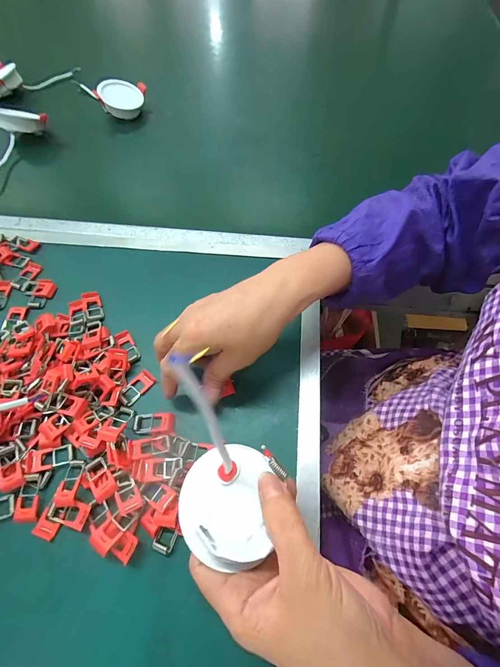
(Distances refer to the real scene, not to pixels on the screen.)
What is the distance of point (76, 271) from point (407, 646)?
1.416 feet

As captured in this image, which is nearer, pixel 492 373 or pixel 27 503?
pixel 492 373

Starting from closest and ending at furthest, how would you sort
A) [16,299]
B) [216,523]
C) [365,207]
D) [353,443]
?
[216,523] < [365,207] < [353,443] < [16,299]

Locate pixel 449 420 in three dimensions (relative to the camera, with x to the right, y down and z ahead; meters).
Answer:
(0.143, 0.063, 0.233)

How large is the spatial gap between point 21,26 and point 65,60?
0.179m

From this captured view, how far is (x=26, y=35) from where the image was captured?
1449 mm

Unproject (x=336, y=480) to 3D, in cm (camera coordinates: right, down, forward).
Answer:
(8.4, 14.2, 31.4)

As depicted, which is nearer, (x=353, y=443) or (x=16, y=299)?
(x=353, y=443)

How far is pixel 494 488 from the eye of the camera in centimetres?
19.0

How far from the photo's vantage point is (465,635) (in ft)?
0.755

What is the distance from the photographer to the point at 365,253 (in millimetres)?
261

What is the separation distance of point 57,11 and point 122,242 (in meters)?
1.662

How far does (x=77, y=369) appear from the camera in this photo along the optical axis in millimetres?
323

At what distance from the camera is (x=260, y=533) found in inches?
7.54

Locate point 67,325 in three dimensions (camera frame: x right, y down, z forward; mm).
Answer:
(-197, -9, 351)

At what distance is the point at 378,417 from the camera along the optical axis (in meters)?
0.328

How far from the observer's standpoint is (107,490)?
263 millimetres

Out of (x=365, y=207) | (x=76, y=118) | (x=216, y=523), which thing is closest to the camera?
(x=216, y=523)

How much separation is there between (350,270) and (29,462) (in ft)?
1.043

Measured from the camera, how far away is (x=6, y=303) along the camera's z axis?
367 millimetres

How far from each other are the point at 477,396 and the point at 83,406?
0.317m

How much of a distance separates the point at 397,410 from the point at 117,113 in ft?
2.021

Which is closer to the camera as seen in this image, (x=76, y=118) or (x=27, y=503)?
(x=27, y=503)
